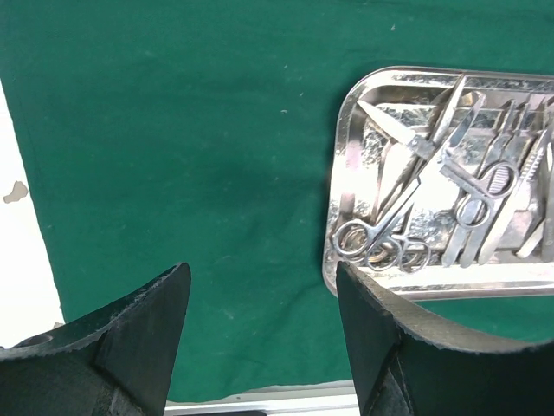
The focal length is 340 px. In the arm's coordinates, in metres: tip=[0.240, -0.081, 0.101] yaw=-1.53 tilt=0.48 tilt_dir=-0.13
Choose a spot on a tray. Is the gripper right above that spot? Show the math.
Tray: pixel (410, 93)
Going straight down, the gripper lands at: (257, 202)
Gap right in the image ≈ 0.099 m
Gap up in the image ≈ 0.070 m
Image right, in the arm's axes = (cos(yaw), sin(yaw)) = (cos(-1.53), sin(-1.53)) = (0.041, -0.999)
Image up, in the arm's axes = (-sin(yaw), cos(yaw)) = (0.999, 0.041)
Move = gap right × image right + gap up × image up = 0.099 × (0.041, -0.999) + 0.070 × (0.999, 0.041) = (0.074, -0.096) m
Target = tip + move = (0.240, -0.081) + (0.074, -0.096) = (0.314, -0.177) m
Length of the move = √(0.074² + (-0.096)²) = 0.121 m
Lined up (within 0.02 m)? 0.121 ≥ 0.02, so no
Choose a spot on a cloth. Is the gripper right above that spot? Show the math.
Cloth: pixel (174, 120)
Going straight down, the gripper lands at: (257, 202)
Gap right in the image ≈ -0.050 m
Gap up in the image ≈ 0.053 m
Image right, in the arm's axes = (cos(yaw), sin(yaw)) = (cos(-1.53), sin(-1.53)) = (0.041, -0.999)
Image up, in the arm's axes = (-sin(yaw), cos(yaw)) = (0.999, 0.041)
Move = gap right × image right + gap up × image up = -0.050 × (0.041, -0.999) + 0.053 × (0.999, 0.041) = (0.051, 0.052) m
Target = tip + move = (0.240, -0.081) + (0.051, 0.052) = (0.291, -0.029) m
Length of the move = √(0.051² + 0.052²) = 0.073 m
Lined up (within 0.02 m)? 0.073 ≥ 0.02, so no
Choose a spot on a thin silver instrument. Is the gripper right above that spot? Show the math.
Thin silver instrument: pixel (531, 162)
Going straight down, the gripper lands at: (257, 202)
Gap right in the image ≈ 0.199 m
Gap up in the image ≈ 0.024 m
Image right, in the arm's axes = (cos(yaw), sin(yaw)) = (cos(-1.53), sin(-1.53)) = (0.041, -0.999)
Image up, in the arm's axes = (-sin(yaw), cos(yaw)) = (0.999, 0.041)
Move = gap right × image right + gap up × image up = 0.199 × (0.041, -0.999) + 0.024 × (0.999, 0.041) = (0.032, -0.198) m
Target = tip + move = (0.240, -0.081) + (0.032, -0.198) = (0.272, -0.279) m
Length of the move = √(0.032² + (-0.198)²) = 0.201 m
Lined up (within 0.02 m)? 0.201 ≥ 0.02, so no
